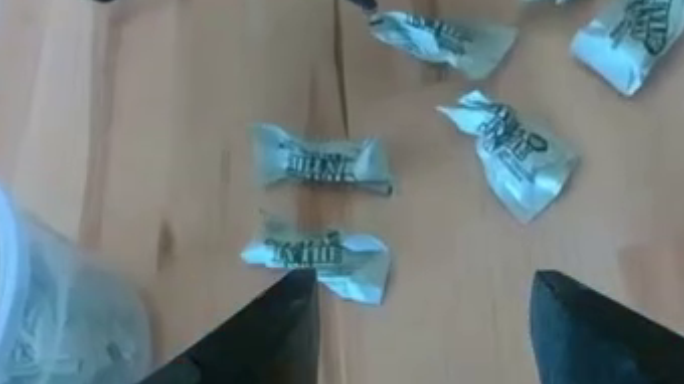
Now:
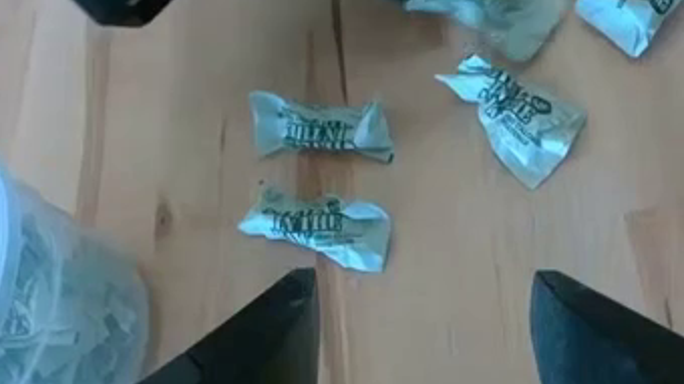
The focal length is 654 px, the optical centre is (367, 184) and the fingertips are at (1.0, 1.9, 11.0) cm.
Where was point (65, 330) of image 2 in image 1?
[68, 359]
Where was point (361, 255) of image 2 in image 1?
[360, 286]
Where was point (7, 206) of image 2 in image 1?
[15, 235]
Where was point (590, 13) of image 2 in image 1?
[585, 53]
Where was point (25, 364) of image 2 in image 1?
out of view
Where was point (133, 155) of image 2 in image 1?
[137, 182]
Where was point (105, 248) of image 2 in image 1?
[107, 274]
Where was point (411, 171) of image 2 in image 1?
[410, 205]
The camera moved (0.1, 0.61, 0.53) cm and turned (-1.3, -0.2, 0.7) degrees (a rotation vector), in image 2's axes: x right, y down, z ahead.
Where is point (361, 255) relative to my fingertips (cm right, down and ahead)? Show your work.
Match in image 1: (360, 286)
Lens distortion: small
Corrected for the turn = (360, 286) rotated by (1.3, 0.2, -0.7) degrees = (363, 271)
Disparity in y = 271 - 255 = 16 px
Pixels from centre = 271 - 184 = 87 px
Depth = (focal length · move down - pixels from centre · move ahead) / disparity = (654 · 0.61 - 87 · 0.53) / 16 = (398.94 - 46.11) / 16 = 352.83 / 16 = 22.1 cm
Right of the camera = (x - centre x) · depth / focal length = (361 - 367) · 22.1 / 654 = -0.2 cm
Down from the camera = (y - centre y) · depth / focal length = (255 - 184) · 22.1 / 654 = 2.4 cm
From the fingertips = (right, down, depth) - fingertips = (-0.2, 2.4, 22.1) - (1.0, 1.9, 11.0) = (-1.2, 0.5, 11.1) cm
Is that point where the fingertips would close? no
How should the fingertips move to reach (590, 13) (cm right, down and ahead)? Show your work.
Match in image 1: (585, 53)
Lens distortion: small
Corrected for the turn = (585, 53) rotated by (1.3, 0.2, -0.7) degrees = (587, 35)
Disparity in y = 35 - 13 = 22 px
Pixels from centre = 35 - 184 = -149 px
Depth = (focal length · move down - pixels from centre · move ahead) / disparity = (654 · 0.61 - (-149) · 0.53) / 22 = (398.94 - (-78.97)) / 22 = 477.91 / 22 = 21.7 cm
Right of the camera = (x - centre x) · depth / focal length = (590 - 367) · 21.7 / 654 = 7.4 cm
Down from the camera = (y - centre y) · depth / focal length = (13 - 184) · 21.7 / 654 = -5.7 cm
From the fingertips = (right, down, depth) - fingertips = (7.4, -5.7, 21.7) - (1.0, 1.9, 11.0) = (6.4, -7.6, 10.7) cm
Is that point where the fingertips would close? no
